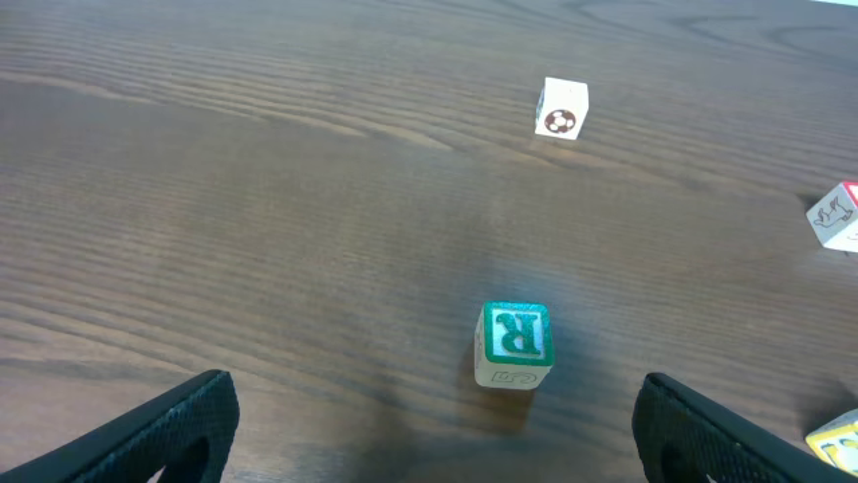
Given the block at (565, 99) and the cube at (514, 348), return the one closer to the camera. The cube.
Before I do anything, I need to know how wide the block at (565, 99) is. 1.3 inches.
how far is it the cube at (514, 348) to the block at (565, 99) 7.5 inches.
